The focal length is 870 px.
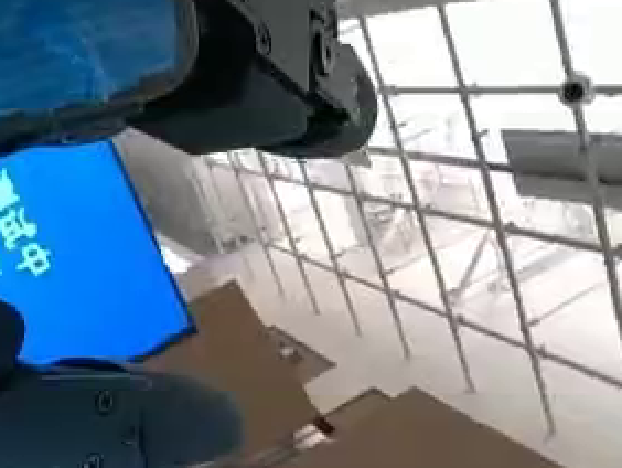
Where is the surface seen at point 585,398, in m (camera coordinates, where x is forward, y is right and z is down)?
(3.628, 1.106, 0.675)

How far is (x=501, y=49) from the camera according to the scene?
11.070ft

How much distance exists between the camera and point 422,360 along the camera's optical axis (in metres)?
4.387

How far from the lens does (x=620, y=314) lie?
337.1 centimetres

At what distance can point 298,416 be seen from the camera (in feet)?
11.093

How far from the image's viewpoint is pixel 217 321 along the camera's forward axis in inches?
135.12

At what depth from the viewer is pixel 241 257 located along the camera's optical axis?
551.7cm

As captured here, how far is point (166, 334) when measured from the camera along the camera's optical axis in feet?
3.907

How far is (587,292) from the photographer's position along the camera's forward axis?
349.0cm

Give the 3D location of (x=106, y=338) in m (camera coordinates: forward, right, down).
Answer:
(1.148, -0.278, 0.142)

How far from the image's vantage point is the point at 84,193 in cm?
110.1
